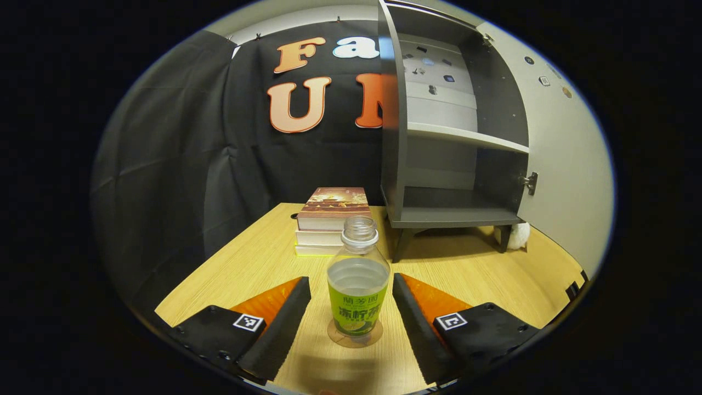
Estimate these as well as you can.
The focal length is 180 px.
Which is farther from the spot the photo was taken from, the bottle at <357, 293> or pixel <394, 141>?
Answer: pixel <394, 141>
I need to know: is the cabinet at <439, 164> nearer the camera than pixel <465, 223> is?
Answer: nope
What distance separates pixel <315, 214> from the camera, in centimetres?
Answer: 38.7 centimetres
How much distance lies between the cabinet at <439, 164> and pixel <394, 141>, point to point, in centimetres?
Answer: 29.0 centimetres
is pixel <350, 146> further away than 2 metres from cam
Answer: nope
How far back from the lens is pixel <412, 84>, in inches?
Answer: 18.4 inches
